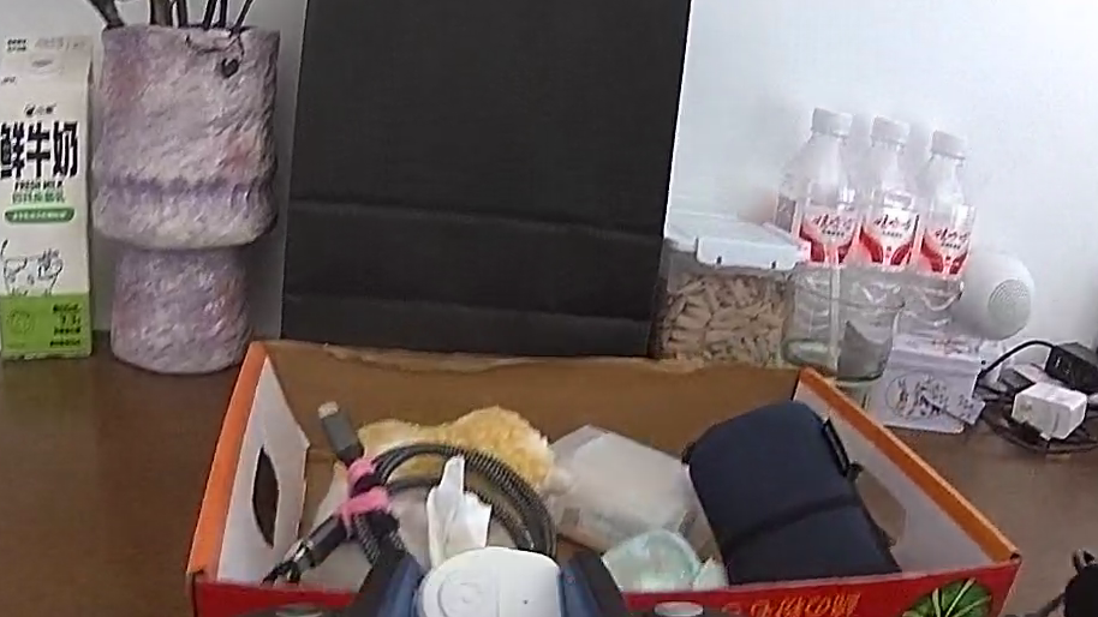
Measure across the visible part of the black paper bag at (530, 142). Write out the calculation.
Actual span: about 24.8 cm
Edges: (295, 119), (671, 156)
Apparent span = sqrt((671 - 295)^2 + (156 - 119)^2) = 378 px
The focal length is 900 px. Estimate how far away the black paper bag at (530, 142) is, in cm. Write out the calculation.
Distance from the camera = focal length * actual span / apparent span = 900 * 24.8 / 378 = 59.0 cm
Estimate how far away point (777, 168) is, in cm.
71.2
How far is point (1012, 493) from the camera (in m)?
0.55
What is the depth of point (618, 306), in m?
0.61
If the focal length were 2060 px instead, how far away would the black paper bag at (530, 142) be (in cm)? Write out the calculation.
Distance from the camera = focal length * actual span / apparent span = 2060 * 24.8 / 378 = 135.2 cm
